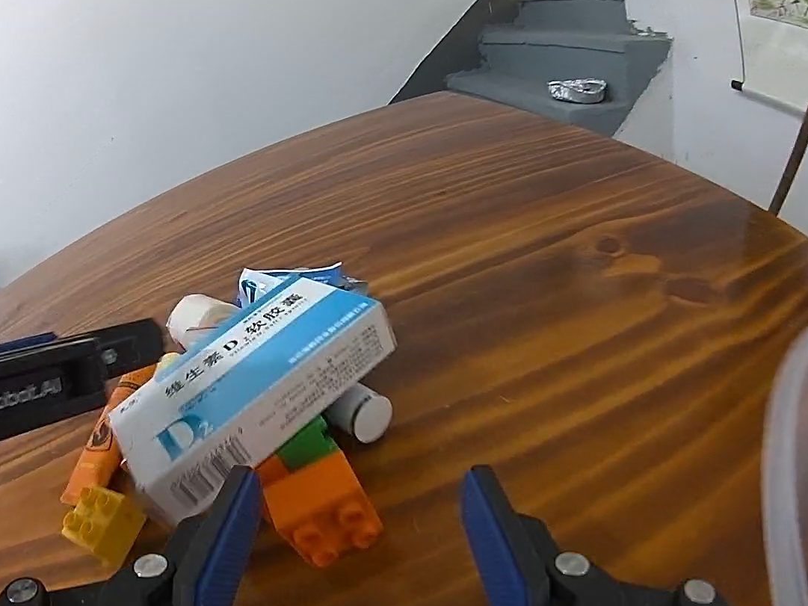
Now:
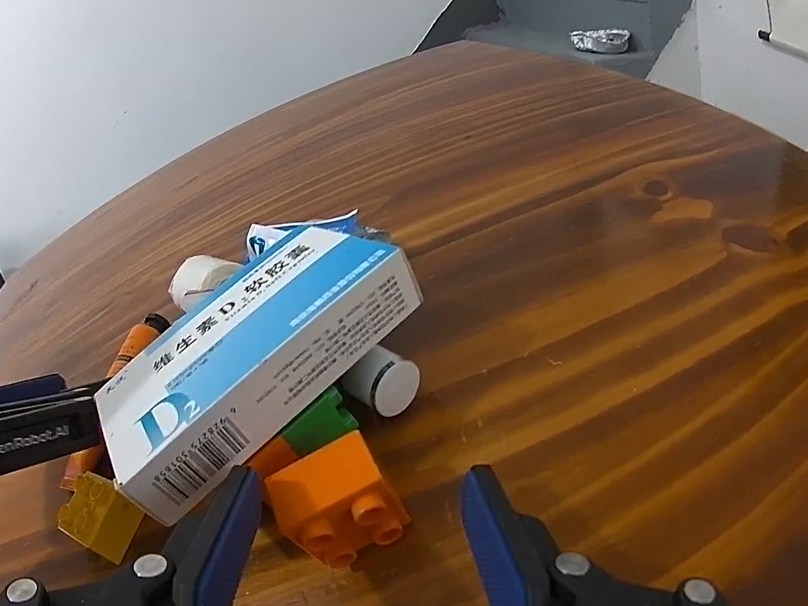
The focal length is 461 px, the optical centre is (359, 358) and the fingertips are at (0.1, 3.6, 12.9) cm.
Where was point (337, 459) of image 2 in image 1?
[324, 474]
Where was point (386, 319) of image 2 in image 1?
[366, 360]
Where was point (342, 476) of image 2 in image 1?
[329, 487]
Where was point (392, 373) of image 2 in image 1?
[369, 406]
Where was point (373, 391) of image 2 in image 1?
[352, 420]
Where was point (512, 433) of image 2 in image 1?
[469, 458]
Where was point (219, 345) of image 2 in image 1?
[225, 376]
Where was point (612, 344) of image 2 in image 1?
[559, 383]
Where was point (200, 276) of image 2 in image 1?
[198, 314]
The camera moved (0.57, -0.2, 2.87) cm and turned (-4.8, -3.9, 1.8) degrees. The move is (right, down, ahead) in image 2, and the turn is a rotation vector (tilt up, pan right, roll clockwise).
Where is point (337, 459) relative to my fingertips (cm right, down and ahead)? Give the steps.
In image 1: (324, 474)
Lens distortion: small
Without the rotation = (324, 474) rotated by (4.8, 3.9, -1.8) degrees = (359, 434)
Parallax in y = 434 - 459 = -25 px
Pixels from centre = 434 - 358 = 76 px
Depth = (focal length * move down - pixels from centre * move ahead) / parallax = (461 * (-0.2) - 76 * 2.87) / (-25) = (-92.2 - 218.12) / (-25) = -310.32 / (-25) = 12.4 cm
Right of the camera = (x - centre x) * depth / focal length = (337 - 359) * 12.4 / 461 = -0.6 cm
Down from the camera = (y - centre y) * depth / focal length = (459 - 358) * 12.4 / 461 = 2.7 cm
From the fingertips = (right, down, depth) - fingertips = (-0.6, 2.7, 12.4) - (0.1, 3.6, 12.9) = (-0.7, -0.9, -0.5) cm
Would the fingertips close on that exact spot? yes
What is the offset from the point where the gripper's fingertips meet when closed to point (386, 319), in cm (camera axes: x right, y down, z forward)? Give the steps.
In image 1: (366, 360)
Lens distortion: too large to triangulate
Depth ≈ 14.2 cm
Right of the camera = (x - centre x) * depth / focal length = (386 - 359) * 14.2 / 461 = 0.8 cm
Down from the camera = (y - centre y) * depth / focal length = (319 - 358) * 14.2 / 461 = -1.2 cm
From the fingertips = (right, down, depth) - fingertips = (0.8, -1.2, 14.2) - (0.1, 3.6, 12.9) = (0.7, -4.8, 1.3) cm
Would the fingertips close on that exact spot? no
